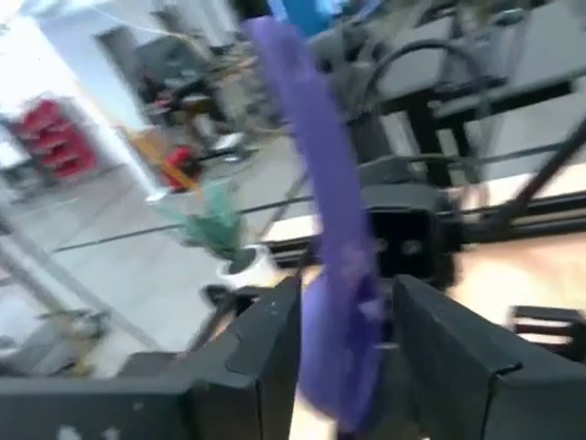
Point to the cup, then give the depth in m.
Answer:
(332, 281), 0.119 m

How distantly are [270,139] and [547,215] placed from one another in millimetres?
4552

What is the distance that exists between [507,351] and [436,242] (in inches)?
5.82

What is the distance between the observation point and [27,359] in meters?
2.733

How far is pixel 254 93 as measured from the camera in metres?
5.323

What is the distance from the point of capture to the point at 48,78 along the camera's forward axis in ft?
15.989

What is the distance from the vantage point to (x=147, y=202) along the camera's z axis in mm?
5092

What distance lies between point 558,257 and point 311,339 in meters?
0.554

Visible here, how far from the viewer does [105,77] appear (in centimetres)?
511.9

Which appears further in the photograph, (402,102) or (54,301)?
(54,301)

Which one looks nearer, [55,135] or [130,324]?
[130,324]

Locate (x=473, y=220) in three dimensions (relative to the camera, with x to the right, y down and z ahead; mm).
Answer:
(304, 1, 649)

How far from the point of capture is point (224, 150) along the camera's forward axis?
16.355 ft

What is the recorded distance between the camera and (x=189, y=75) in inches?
190.96

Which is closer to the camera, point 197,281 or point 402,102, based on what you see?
point 402,102

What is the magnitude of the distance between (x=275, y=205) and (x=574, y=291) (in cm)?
292.7

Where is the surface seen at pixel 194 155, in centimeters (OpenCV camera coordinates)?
(-124.2, -81.3, 512.1)

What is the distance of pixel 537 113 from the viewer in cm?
244.7
